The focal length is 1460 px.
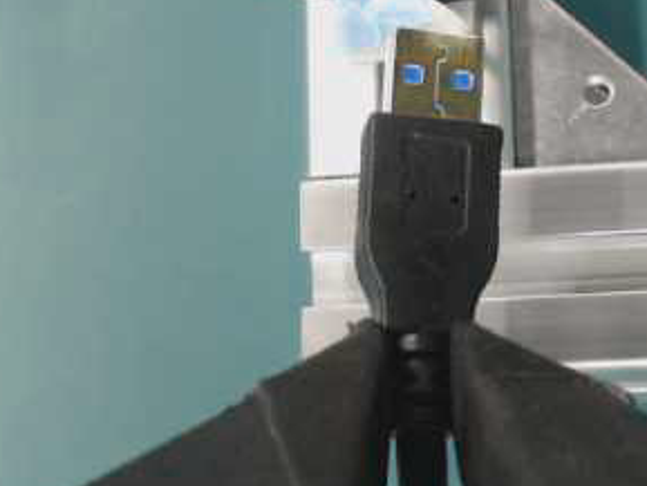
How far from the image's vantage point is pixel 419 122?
0.166 m

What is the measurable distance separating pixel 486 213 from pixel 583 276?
4.3cm

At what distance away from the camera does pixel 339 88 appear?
21.3cm

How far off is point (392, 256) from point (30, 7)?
0.378 ft

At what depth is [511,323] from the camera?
0.205 meters

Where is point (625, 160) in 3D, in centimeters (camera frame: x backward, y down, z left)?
(-20.6, -1.2, -4.3)

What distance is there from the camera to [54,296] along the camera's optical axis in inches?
9.39

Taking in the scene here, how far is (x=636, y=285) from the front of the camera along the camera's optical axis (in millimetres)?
203

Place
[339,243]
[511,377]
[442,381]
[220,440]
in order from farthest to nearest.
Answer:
[339,243], [442,381], [511,377], [220,440]

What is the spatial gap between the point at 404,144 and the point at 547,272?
48mm

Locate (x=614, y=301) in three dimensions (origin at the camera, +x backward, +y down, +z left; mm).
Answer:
(-203, 8, -41)

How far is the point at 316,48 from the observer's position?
0.711 feet

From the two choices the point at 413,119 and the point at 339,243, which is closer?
the point at 413,119

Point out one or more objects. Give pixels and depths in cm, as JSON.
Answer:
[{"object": "corner bracket", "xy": [589, 97], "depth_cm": 21.0}]

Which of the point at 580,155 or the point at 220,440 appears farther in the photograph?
the point at 580,155

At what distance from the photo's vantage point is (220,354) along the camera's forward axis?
9.10 inches

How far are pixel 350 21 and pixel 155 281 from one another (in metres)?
0.057

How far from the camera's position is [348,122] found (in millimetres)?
211
